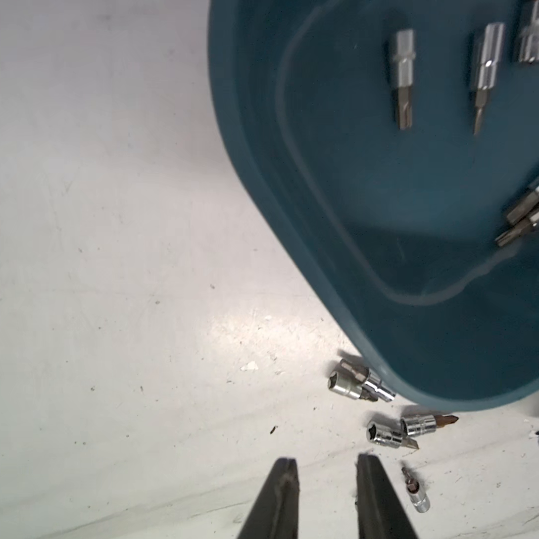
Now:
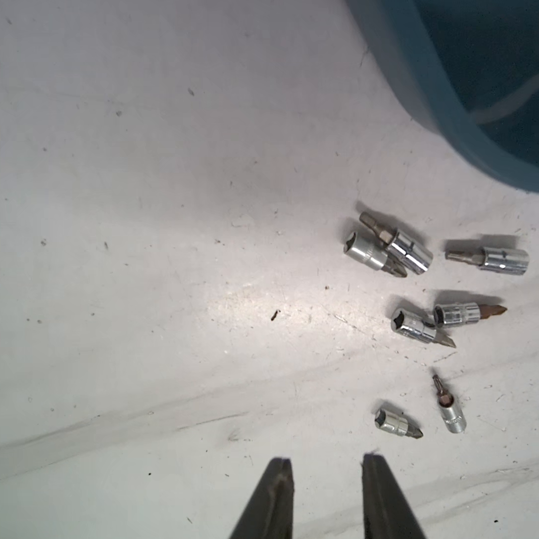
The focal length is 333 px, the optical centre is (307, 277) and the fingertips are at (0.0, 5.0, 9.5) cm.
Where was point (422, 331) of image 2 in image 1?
[391, 438]
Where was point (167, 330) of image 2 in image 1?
[186, 444]
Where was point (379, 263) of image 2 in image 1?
[356, 394]
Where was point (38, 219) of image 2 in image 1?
[90, 373]
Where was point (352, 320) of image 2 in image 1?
[335, 430]
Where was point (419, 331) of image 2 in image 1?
[389, 438]
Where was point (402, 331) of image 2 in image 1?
[375, 441]
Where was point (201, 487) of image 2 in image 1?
out of view
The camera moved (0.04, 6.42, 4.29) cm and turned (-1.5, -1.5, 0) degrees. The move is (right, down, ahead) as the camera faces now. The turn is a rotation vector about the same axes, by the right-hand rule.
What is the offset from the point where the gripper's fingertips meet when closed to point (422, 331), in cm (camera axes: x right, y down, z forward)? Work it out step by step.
Match in image 1: (391, 438)
Lens distortion: small, but non-square pixels can throw off triangulation
Estimated depth ≈ 16.7 cm
Right of the camera ≈ 5.7 cm
Down from the camera ≈ 2.5 cm
Offset = (right, down, depth) − fingertips = (5.7, 2.5, 16.7) − (0.0, 5.0, 9.5) = (5.7, -2.5, 7.2) cm
Would closing now pinch that exact spot? no
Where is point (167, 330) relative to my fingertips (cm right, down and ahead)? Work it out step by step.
Match in image 1: (186, 444)
Lens distortion: small, but non-square pixels can throw off triangulation
Estimated depth ≈ 16.0 cm
Right of the camera ≈ -6.8 cm
Down from the camera ≈ 2.4 cm
Offset = (right, down, depth) − fingertips = (-6.8, 2.4, 16.0) − (0.0, 5.0, 9.5) = (-6.8, -2.6, 6.5) cm
Would closing now pinch that exact spot? no
